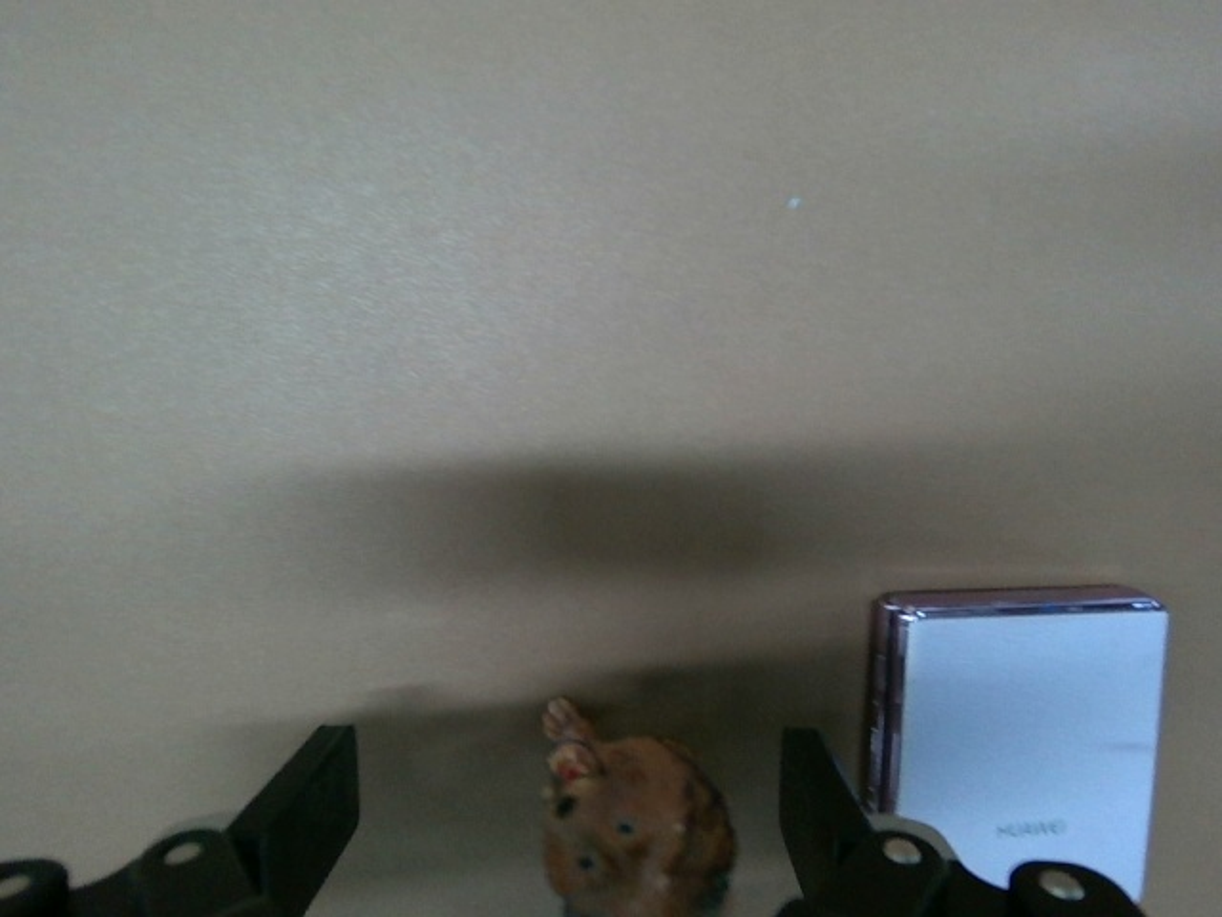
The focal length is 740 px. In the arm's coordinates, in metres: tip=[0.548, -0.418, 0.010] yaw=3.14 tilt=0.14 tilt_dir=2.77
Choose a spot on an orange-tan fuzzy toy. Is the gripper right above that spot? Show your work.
Orange-tan fuzzy toy: at (638, 835)
Going straight down, the gripper lands at: (570, 746)
Offset right in the image ≈ 0.012 m
Offset up in the image ≈ -0.006 m
Image right, in the arm's axes = (cos(yaw), sin(yaw)) = (cos(3.14), sin(3.14)) = (-1.000, 0.002)
Image up, in the arm's axes = (-sin(yaw), cos(yaw)) = (-0.002, -1.000)
Move = offset right · image right + offset up · image up = 0.012 · (-1.000, 0.002) + (-0.006) · (-0.002, -1.000) = (-0.012, 0.006) m
Target = tip + move = (0.548, -0.418) + (-0.012, 0.006) = (0.536, -0.412) m
Length of the move = √((-0.012)² + 0.006²) = 0.013 m
Lined up (within 0.02 m)? 0.013 < 0.02, so yes
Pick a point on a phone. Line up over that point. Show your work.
Phone: at (1016, 698)
Going straight down, the gripper lands at: (570, 746)
Offset right in the image ≈ 0.115 m
Offset up in the image ≈ -0.003 m
Image right, in the arm's axes = (cos(yaw), sin(yaw)) = (cos(3.14), sin(3.14)) = (-1.000, 0.002)
Image up, in the arm's axes = (-sin(yaw), cos(yaw)) = (-0.002, -1.000)
Move = offset right · image right + offset up · image up = 0.115 · (-1.000, 0.002) + (-0.003) · (-0.002, -1.000) = (-0.115, 0.003) m
Target = tip + move = (0.548, -0.418) + (-0.115, 0.003) = (0.433, -0.415) m
Length of the move = √((-0.115)² + 0.003²) = 0.115 m
Already lined up (within 0.02 m)? 0.115 ≥ 0.02, so no
